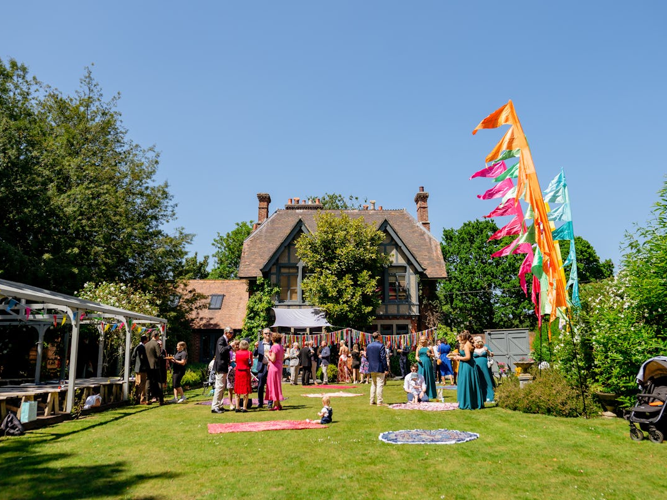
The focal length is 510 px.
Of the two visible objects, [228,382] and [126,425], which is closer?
[126,425]

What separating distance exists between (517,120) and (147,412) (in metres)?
11.5

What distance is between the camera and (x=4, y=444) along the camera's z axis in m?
8.16

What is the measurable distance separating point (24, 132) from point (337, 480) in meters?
27.7

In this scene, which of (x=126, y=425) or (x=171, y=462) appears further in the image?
(x=126, y=425)

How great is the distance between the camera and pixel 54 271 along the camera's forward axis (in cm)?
2212

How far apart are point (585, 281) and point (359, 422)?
127 feet

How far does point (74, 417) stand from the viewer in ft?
37.0

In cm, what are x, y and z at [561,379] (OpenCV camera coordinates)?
(512, 290, 1141)

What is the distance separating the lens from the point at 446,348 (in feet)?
62.4

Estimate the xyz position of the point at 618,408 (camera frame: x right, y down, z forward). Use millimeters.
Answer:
(5643, 3139, 10057)

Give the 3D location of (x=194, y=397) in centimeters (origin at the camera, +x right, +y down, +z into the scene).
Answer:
(-446, 471, 1625)

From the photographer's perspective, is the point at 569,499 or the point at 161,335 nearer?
the point at 569,499

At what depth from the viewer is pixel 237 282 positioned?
40.9 m

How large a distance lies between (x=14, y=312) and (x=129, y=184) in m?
19.2

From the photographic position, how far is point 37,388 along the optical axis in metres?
12.6

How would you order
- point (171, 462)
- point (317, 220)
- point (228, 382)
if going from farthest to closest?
point (317, 220) → point (228, 382) → point (171, 462)

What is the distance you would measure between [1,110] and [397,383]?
22653 mm

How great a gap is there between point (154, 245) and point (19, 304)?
2273 cm

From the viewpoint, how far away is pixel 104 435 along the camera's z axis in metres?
9.02

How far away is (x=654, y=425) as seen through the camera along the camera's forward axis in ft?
25.3

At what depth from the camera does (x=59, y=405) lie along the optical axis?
12886 mm

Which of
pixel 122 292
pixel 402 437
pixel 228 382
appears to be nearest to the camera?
pixel 402 437
